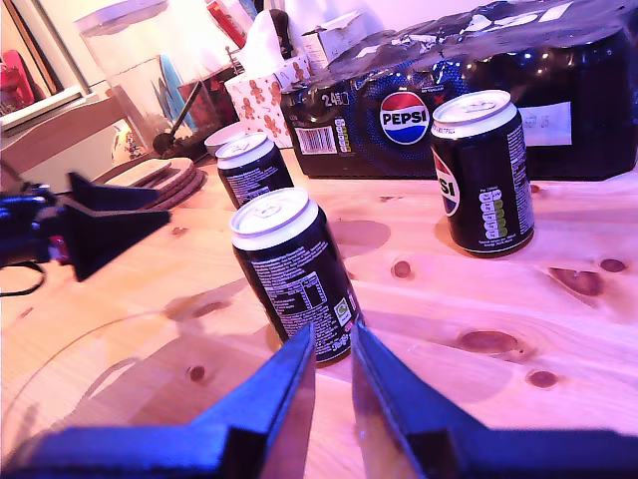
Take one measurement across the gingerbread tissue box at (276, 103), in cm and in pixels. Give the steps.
True size ≈ 11.9 cm
Endpoints: (267, 75), (290, 146)
Apparent size = √((290 − 267)² + (146 − 75)²) = 75 px
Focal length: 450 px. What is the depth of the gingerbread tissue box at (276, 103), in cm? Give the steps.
Distance = focal length × true size ÷ apparent size = 450 × 11.9 ÷ 75 = 71.4 cm
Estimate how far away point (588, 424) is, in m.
0.230
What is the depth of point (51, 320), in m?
0.529
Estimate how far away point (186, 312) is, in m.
0.445
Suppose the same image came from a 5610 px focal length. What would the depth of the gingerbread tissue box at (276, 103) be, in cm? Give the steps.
Distance = focal length × true size ÷ apparent size = 5610 × 11.9 ÷ 75 = 890.1 cm
